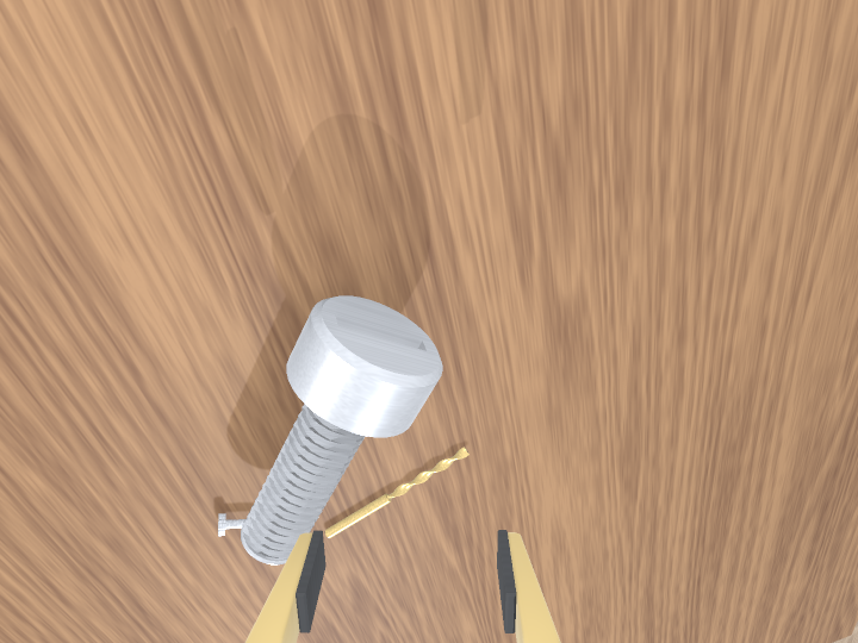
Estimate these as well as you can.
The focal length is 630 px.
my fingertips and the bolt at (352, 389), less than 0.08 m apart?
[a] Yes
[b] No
a
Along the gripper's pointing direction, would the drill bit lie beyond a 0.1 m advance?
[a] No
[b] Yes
a
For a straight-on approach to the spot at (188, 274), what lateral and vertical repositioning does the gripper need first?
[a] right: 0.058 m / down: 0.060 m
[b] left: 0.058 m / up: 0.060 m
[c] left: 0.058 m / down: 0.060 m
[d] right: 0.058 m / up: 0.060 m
b
